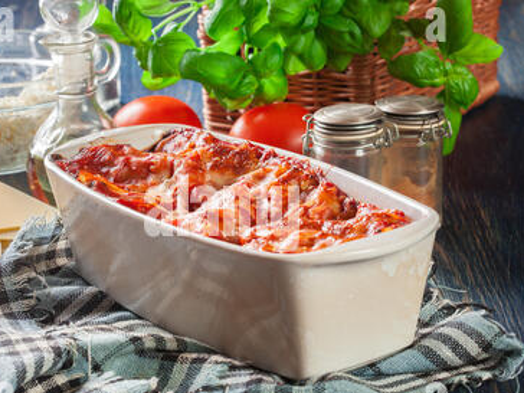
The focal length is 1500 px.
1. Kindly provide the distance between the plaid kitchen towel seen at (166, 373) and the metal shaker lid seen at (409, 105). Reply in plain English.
Just about 0.3 metres.
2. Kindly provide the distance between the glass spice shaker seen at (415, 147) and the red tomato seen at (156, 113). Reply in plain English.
Just about 0.3 metres.
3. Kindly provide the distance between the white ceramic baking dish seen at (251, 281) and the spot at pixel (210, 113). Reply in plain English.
Just about 0.5 metres.
